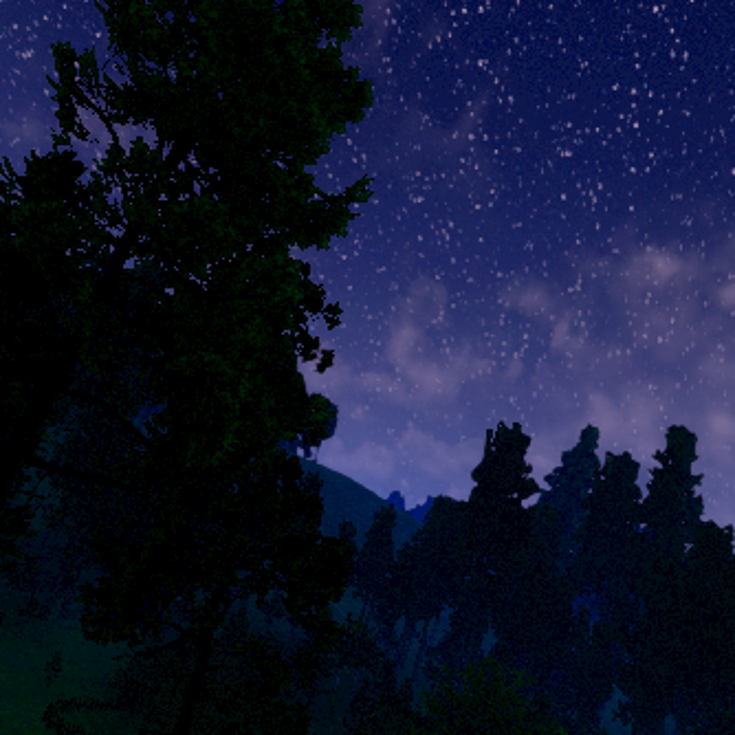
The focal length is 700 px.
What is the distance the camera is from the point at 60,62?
18.4 metres

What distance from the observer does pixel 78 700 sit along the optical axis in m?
73.7

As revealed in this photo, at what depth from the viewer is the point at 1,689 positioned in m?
69.6

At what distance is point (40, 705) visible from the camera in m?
68.6

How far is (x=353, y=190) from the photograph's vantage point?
20140 millimetres

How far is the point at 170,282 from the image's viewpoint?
23311 mm

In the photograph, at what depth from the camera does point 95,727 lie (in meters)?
70.5

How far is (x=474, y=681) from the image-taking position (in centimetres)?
6746

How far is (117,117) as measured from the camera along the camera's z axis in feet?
70.6
